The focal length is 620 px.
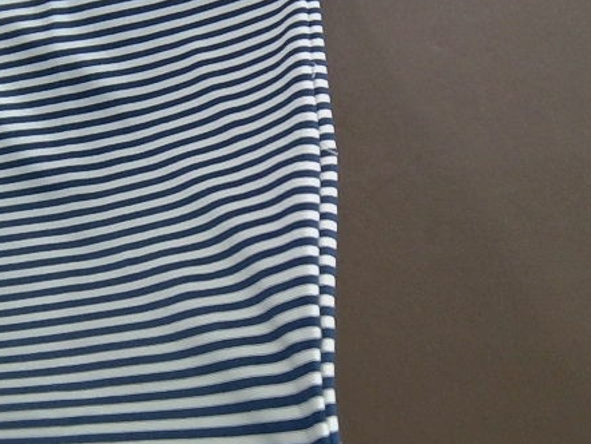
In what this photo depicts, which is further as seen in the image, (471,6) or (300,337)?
(471,6)

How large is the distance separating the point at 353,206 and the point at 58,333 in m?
0.121

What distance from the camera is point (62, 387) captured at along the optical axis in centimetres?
22.0

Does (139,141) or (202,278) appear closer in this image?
(202,278)

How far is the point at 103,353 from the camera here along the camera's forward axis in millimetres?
222

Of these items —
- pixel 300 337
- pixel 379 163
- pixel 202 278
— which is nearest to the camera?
pixel 300 337

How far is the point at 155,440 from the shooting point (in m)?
0.204

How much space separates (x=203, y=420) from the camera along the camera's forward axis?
203 mm

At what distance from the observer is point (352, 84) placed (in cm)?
24.5

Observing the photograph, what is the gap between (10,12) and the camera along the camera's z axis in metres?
0.260

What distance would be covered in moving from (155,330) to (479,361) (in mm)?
121

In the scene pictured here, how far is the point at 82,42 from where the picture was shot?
0.837 ft

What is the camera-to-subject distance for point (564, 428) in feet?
0.759

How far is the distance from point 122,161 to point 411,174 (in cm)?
11.4

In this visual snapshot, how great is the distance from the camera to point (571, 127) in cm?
23.4

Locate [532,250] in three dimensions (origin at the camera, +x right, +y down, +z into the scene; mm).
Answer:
(89, 11, 234)

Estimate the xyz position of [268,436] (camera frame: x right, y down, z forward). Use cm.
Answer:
(-0.9, 6.7, 19.5)

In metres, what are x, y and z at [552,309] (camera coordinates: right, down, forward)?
(0.096, 0.033, 0.233)

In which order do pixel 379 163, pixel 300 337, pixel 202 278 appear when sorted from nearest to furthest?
pixel 300 337 → pixel 202 278 → pixel 379 163

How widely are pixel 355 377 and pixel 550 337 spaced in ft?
0.244

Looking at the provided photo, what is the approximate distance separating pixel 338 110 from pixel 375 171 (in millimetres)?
29

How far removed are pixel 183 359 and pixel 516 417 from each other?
12.5 cm

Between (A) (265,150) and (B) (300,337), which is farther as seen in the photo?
(A) (265,150)
